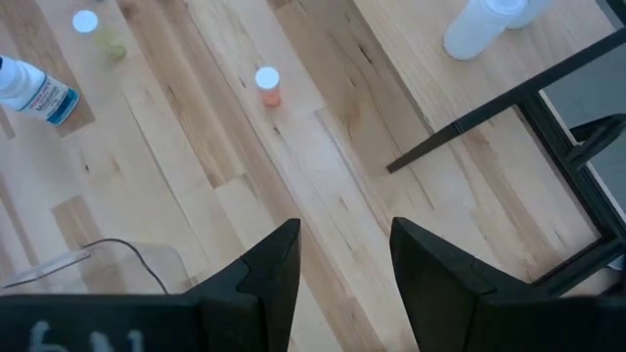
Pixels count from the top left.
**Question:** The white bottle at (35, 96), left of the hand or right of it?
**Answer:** Left, as far as I can tell.

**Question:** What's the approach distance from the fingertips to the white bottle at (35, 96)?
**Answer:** 24.9 centimeters.

